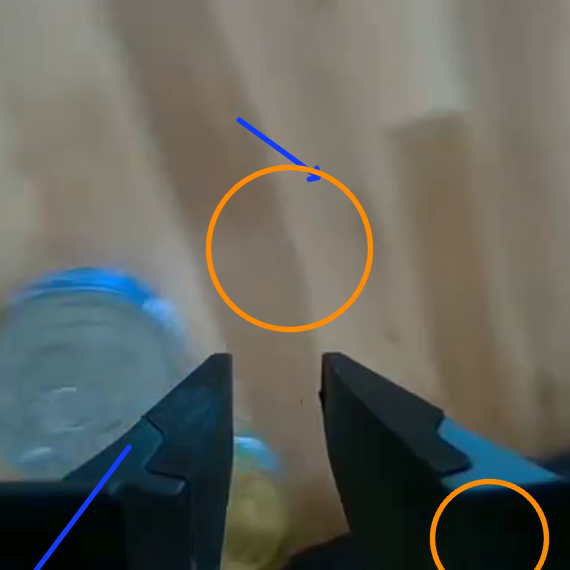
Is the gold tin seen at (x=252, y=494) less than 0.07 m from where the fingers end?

No

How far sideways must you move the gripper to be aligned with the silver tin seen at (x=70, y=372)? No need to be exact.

0.08 m left

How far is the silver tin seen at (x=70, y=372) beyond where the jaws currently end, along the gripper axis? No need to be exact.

0.08 m

